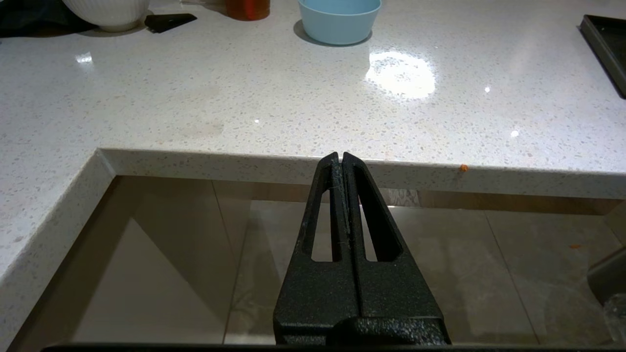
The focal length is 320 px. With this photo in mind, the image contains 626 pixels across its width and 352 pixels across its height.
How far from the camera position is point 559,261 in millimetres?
1199

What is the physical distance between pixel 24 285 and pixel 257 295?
35.29 inches

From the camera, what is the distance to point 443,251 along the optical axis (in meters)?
1.201

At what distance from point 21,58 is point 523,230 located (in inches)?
61.11

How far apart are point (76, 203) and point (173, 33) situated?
0.287 meters

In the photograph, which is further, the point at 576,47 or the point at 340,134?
the point at 576,47

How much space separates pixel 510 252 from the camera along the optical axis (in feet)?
3.986

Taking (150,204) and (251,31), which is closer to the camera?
(150,204)

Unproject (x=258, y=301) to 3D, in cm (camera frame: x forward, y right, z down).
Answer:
(104.3, -18.2, 40.0)

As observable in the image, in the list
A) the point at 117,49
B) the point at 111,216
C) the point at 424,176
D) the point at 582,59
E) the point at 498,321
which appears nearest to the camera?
the point at 424,176

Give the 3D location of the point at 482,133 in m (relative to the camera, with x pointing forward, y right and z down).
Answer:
(0.309, 0.164, -0.045)

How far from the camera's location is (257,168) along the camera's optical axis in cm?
28.3

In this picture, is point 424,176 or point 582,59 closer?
point 424,176

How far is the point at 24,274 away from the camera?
21.4 cm

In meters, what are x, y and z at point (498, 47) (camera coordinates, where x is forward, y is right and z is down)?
(0.451, 0.262, -0.189)

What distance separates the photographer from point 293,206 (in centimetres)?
132.0

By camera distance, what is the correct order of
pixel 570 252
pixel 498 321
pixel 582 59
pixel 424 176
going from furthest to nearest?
pixel 570 252
pixel 498 321
pixel 582 59
pixel 424 176

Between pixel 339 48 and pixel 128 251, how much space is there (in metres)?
0.366

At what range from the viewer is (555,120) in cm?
33.1

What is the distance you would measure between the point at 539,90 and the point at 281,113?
0.305 meters

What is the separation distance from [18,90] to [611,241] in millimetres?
1812

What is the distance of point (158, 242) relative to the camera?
44.5 cm

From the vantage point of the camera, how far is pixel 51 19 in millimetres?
412
